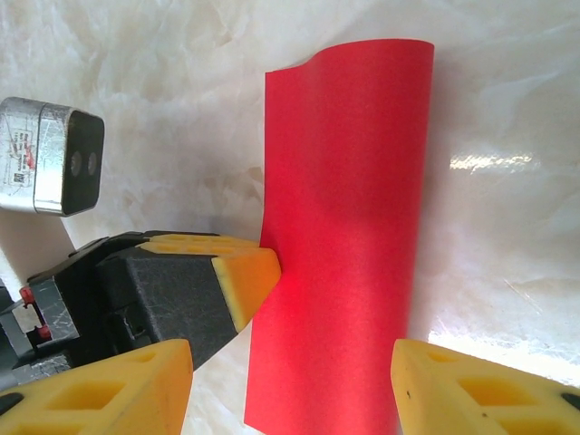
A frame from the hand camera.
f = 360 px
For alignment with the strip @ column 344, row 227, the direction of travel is right.
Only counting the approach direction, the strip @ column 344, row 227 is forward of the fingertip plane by 4.7 cm.
